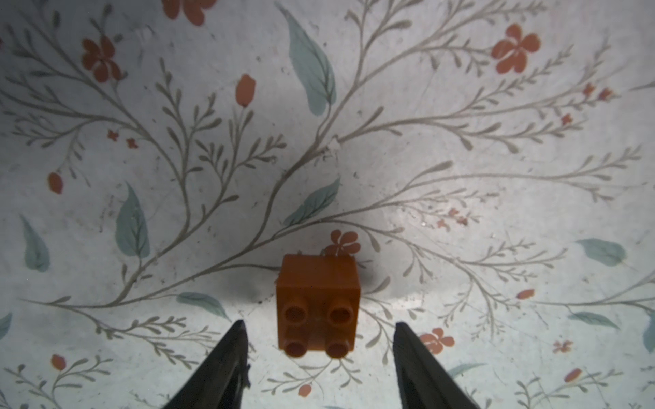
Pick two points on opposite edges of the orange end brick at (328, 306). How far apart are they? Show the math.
Real size ≈ 3.0 cm
Edges: (277, 305), (358, 307)
Apparent size = √((358 − 277)² + (307 − 305)²) = 81 px
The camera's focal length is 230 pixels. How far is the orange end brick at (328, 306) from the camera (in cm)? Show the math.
Depth = focal length × real size / apparent size = 230 × 3.0 / 81 = 8.5 cm
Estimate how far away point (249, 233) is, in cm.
9.7
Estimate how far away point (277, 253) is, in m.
0.101
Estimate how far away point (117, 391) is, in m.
0.131
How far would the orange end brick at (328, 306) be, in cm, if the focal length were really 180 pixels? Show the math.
Depth = focal length × real size / apparent size = 180 × 3.0 / 81 = 6.7 cm
